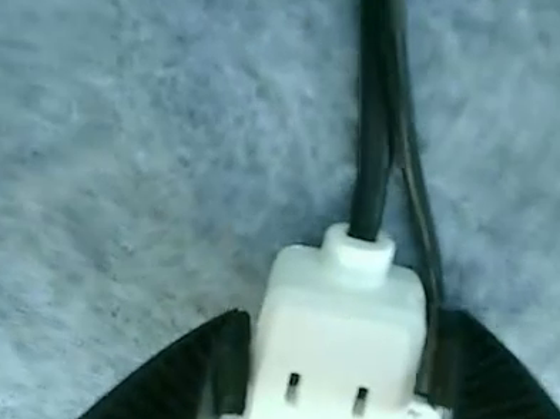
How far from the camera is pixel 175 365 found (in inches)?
4.19

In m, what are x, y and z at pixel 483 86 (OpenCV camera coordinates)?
(0.031, -0.019, 0.097)

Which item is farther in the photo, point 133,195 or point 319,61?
point 133,195

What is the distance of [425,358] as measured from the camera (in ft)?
0.37

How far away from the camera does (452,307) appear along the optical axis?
12.0cm

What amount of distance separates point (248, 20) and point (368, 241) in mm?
41

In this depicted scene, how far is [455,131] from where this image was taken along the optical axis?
0.10 meters

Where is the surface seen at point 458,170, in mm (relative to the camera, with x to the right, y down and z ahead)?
(29, -6, 105)

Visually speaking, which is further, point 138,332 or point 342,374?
point 138,332

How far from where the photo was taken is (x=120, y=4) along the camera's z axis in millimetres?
103

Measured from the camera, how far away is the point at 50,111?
117 millimetres

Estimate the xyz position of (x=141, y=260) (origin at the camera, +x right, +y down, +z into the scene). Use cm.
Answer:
(-2.8, 1.0, 13.1)

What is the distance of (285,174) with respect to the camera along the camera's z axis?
113 millimetres

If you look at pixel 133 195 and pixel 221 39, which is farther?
pixel 133 195

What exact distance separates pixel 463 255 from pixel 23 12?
0.09m

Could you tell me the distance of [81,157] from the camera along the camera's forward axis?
0.395 ft

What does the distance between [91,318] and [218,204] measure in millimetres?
45

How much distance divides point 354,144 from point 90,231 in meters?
0.06

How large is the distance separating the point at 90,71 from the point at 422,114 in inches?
2.21

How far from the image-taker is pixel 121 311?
140 mm

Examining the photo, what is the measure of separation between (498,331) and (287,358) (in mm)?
42
